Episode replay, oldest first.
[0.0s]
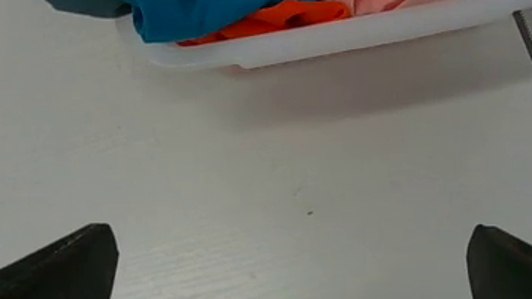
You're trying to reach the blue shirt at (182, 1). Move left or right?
left
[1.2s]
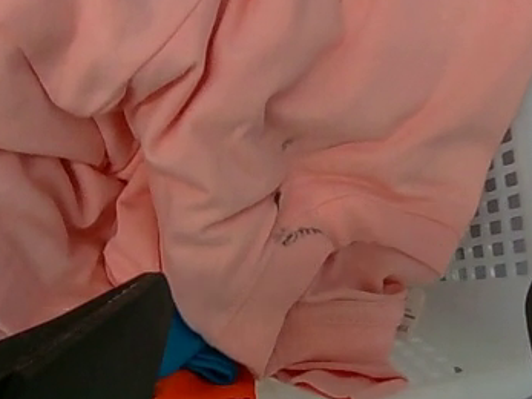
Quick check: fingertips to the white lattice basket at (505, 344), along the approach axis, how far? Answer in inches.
2.2 inches
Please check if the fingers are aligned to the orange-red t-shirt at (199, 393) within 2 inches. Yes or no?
no
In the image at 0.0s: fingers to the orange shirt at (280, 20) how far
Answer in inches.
7.4 inches
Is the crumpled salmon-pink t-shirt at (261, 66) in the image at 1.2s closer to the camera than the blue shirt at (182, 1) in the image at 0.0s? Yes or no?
yes
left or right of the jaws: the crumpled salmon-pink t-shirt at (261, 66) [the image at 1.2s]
left
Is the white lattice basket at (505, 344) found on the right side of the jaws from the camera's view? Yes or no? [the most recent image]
yes
